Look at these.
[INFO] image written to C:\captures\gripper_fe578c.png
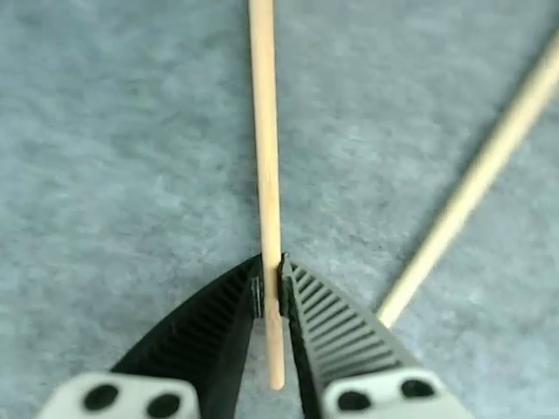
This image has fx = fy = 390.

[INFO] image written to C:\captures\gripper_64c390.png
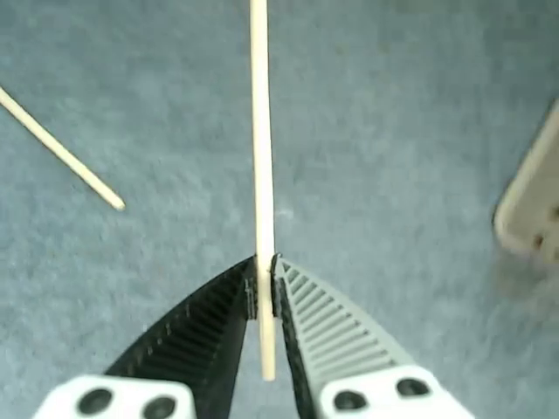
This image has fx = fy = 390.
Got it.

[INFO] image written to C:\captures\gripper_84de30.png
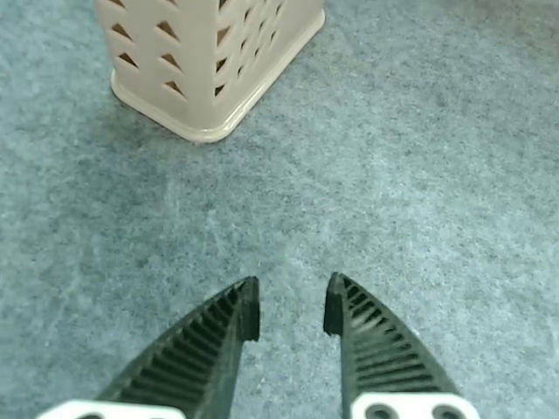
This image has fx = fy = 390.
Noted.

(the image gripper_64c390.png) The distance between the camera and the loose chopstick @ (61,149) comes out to 0.21 metres.
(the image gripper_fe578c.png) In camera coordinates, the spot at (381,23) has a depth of 0.10 metres.
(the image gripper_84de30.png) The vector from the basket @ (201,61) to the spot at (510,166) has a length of 0.19 metres.
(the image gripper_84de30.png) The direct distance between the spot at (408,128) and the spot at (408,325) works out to 0.12 metres.
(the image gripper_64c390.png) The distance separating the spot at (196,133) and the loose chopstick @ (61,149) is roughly 0.07 metres.
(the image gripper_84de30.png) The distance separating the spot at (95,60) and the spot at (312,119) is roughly 0.12 metres.
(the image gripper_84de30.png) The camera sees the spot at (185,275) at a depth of 0.17 metres.
